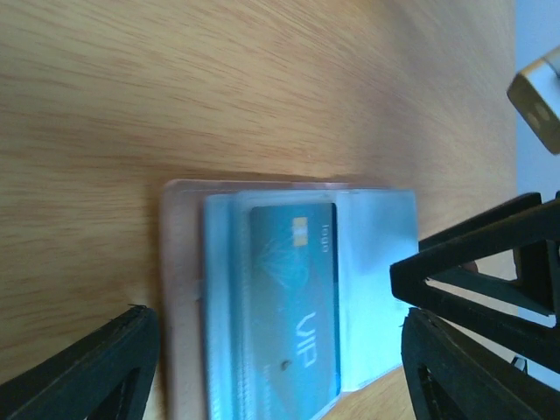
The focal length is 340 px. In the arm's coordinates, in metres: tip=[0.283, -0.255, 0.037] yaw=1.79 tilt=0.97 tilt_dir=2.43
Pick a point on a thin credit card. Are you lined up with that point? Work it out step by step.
Thin credit card: at (292, 282)
Going straight down, the gripper lands at: (231, 316)
Offset right in the picture ≈ 0.027 m
Offset up in the picture ≈ 0.008 m
Picture right, in the arm's axes = (cos(yaw), sin(yaw)) = (cos(1.79), sin(1.79)) = (-0.217, 0.976)
Picture up, in the arm's axes = (-sin(yaw), cos(yaw)) = (-0.976, -0.217)
Move = offset right × picture right + offset up × picture up = 0.027 × (-0.217, 0.976) + 0.008 × (-0.976, -0.217) = (-0.014, 0.025) m
Target = tip + move = (0.283, -0.255) + (-0.014, 0.025) = (0.269, -0.230) m
Length of the move = √((-0.014)² + 0.025²) = 0.029 m
Lined up (within 0.02 m)? 0.029 ≥ 0.02, so no
